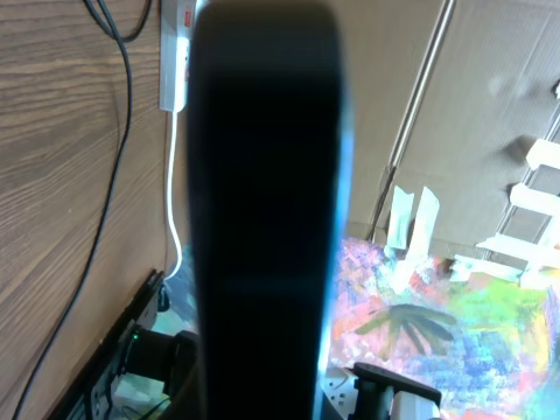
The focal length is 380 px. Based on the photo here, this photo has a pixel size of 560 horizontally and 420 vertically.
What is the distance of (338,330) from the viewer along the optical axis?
4.020 ft

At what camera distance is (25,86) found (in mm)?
268

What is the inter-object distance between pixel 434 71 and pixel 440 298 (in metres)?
0.633

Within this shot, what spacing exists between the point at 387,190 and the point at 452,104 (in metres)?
0.244

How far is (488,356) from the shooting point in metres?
1.198

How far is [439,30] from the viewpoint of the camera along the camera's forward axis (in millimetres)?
810

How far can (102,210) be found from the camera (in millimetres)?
428

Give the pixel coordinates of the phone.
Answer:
(264, 200)

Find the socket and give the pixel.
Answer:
(181, 47)

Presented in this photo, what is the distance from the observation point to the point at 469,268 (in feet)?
3.471

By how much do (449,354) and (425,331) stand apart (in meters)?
0.121

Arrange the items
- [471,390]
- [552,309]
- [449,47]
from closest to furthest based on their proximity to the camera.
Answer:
[449,47] < [552,309] < [471,390]

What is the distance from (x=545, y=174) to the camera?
91.4 centimetres

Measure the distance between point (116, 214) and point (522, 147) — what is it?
883 millimetres

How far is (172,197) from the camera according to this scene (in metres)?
0.669

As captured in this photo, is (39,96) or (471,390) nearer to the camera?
(39,96)

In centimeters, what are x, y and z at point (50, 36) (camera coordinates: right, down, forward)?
(-17.9, -13.5, 28.3)

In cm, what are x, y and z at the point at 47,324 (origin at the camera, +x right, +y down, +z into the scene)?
(-23.3, 11.5, 36.3)

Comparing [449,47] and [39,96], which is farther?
[449,47]
